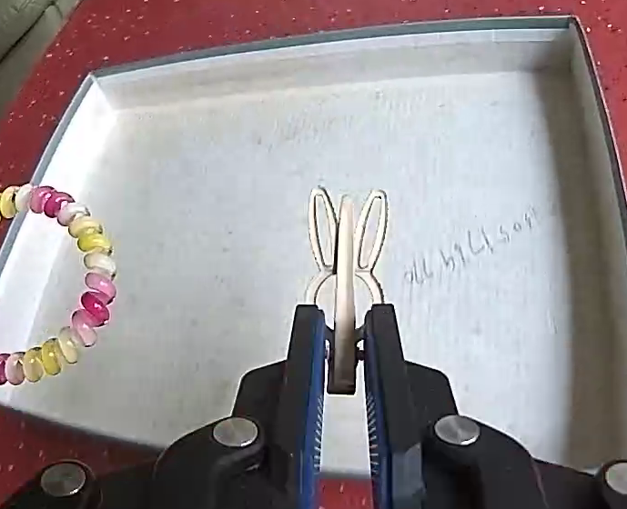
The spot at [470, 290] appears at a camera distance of 21.8 centimeters.
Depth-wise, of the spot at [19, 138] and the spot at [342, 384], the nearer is the spot at [342, 384].
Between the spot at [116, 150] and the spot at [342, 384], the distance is 25.7 centimeters.
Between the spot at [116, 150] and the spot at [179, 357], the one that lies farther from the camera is the spot at [116, 150].
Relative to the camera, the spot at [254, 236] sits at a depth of 26.2 centimeters.
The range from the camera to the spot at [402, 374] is 9.5 centimeters.
